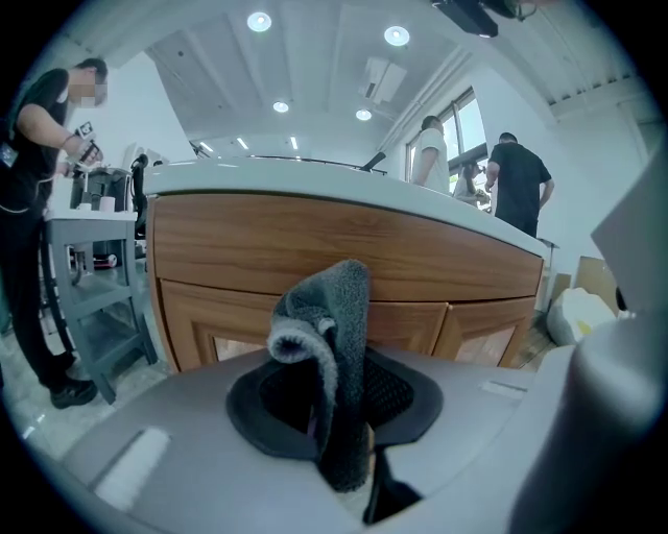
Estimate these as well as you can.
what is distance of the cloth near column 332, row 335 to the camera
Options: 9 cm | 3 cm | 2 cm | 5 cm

9 cm

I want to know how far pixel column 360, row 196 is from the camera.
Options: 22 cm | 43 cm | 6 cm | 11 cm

11 cm

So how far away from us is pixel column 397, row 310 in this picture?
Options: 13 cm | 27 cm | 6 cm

13 cm

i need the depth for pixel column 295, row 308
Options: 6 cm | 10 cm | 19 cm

10 cm

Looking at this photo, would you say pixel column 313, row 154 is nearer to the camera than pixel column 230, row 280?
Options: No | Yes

No

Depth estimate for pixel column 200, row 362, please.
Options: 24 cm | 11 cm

11 cm

